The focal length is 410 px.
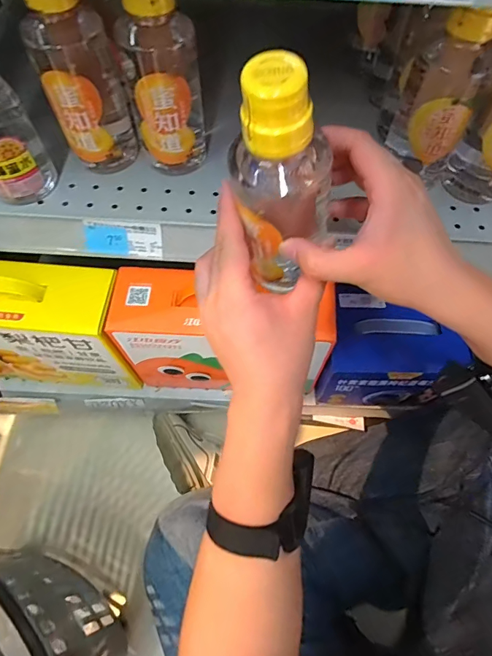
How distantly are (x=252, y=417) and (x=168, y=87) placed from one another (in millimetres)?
291

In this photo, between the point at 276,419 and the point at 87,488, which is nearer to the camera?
the point at 276,419

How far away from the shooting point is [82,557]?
2.190 feet

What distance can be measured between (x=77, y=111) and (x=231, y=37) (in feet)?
0.825

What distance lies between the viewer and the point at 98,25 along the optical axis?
1.162 feet

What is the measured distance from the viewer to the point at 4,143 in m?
0.366

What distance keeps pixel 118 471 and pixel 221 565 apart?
0.470 metres

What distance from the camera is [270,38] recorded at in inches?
20.33

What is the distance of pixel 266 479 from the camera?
294 millimetres

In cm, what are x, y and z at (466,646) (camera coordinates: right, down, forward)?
(25.1, 36.0, 46.4)

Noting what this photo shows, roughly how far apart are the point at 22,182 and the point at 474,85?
0.419 metres

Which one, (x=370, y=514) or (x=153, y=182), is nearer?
(x=153, y=182)

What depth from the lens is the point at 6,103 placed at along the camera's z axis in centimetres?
36.6

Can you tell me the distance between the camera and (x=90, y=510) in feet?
2.294

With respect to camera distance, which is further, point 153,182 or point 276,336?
point 153,182

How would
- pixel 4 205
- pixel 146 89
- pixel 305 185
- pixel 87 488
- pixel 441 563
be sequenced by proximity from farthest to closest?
pixel 87 488
pixel 441 563
pixel 4 205
pixel 146 89
pixel 305 185

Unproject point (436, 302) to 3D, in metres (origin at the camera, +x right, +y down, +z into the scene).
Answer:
(0.131, -0.018, 0.275)

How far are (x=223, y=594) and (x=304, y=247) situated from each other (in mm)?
252

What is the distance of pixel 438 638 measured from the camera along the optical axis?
48.7cm

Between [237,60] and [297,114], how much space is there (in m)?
0.389

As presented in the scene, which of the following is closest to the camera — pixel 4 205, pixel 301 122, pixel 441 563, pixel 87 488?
pixel 301 122

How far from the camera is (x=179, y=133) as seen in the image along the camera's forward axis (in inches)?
15.56

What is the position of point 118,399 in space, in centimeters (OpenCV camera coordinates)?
(-19.3, 10.8, 64.1)
